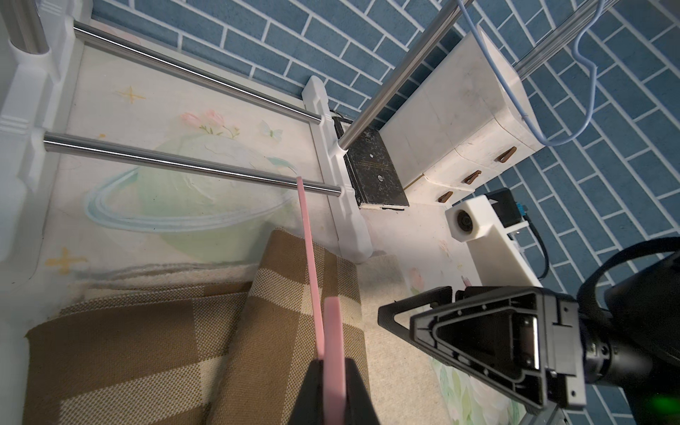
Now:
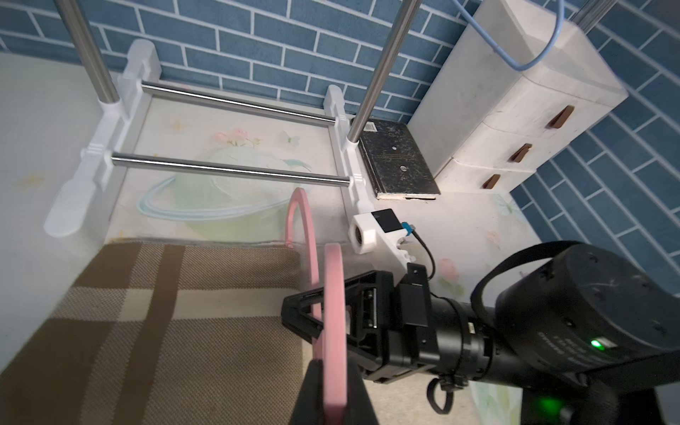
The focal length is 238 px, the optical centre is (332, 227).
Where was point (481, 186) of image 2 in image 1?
[437, 199]
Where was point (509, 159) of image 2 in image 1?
[462, 181]
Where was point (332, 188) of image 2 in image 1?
[319, 196]
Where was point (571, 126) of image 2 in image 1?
[508, 162]
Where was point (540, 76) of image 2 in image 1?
[506, 122]
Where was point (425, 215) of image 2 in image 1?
[396, 225]
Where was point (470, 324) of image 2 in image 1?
moved
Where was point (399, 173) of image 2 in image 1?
[377, 183]
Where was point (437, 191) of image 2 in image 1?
[407, 203]
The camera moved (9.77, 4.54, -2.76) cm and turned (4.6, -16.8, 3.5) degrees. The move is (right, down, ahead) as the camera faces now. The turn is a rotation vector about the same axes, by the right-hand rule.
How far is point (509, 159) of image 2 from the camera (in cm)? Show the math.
Same point in image 1: (462, 181)
Lens distortion: small
Without the rotation = (462, 181) rotated by (-4.6, 16.8, -3.5) degrees = (567, 180)
Parallax in x = 567 - 509 = 58 px
Pixels from centre = 567 - 332 = 235 px
Depth = (focal length * move right - pixels from centre * move ahead) / parallax = (238 * 9.77 - 235 * (-2.76)) / 58 = (2325.26 - (-648.6)) / 58 = 2973.86 / 58 = 51.3 cm
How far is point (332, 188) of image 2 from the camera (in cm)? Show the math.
Same point in image 1: (319, 196)
Lens distortion: small
Without the rotation = (319, 196) rotated by (-4.6, 16.8, -3.5) degrees = (388, 214)
Parallax in x = 388 - 332 = 56 px
Pixels from centre = 388 - 332 = 56 px
Depth = (focal length * move right - pixels from centre * move ahead) / parallax = (238 * 9.77 - 56 * (-2.76)) / 56 = (2325.26 - (-154.56)) / 56 = 2479.82 / 56 = 44.3 cm
